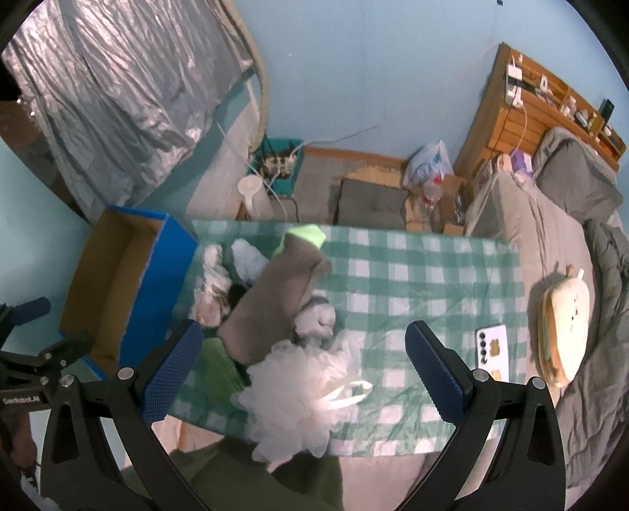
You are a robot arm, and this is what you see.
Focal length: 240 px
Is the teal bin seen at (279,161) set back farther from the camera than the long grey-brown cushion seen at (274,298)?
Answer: yes
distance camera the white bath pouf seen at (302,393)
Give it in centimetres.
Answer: 23.1 cm
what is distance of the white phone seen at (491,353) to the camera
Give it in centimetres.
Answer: 29.7 cm
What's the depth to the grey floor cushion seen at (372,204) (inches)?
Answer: 38.0 in
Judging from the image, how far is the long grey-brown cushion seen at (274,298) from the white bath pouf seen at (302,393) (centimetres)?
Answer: 14.2 cm
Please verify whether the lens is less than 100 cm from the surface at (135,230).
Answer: yes
